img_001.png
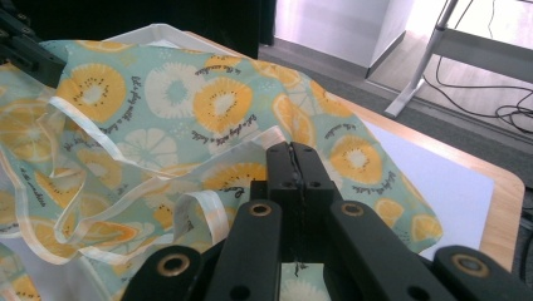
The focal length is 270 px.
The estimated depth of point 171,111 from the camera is 0.19 meters.
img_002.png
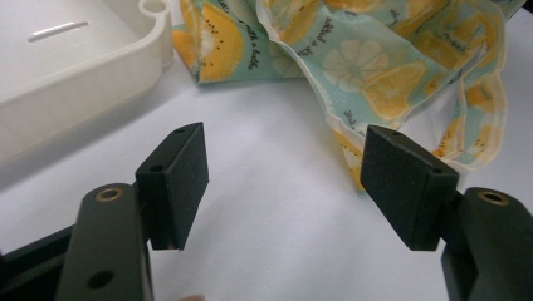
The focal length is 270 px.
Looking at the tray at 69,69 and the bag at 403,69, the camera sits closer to the tray.
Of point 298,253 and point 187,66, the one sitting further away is point 187,66.
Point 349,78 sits 0.18 meters from the camera.
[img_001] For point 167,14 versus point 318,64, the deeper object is point 318,64.
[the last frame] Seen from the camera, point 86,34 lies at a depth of 0.18 meters.
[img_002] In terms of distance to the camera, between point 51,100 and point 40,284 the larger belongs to point 51,100.
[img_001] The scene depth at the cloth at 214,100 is 0.18 meters.
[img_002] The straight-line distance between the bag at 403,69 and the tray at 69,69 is 0.19 meters.
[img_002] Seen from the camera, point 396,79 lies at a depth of 0.18 meters.
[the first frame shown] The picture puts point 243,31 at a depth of 1.52 meters.
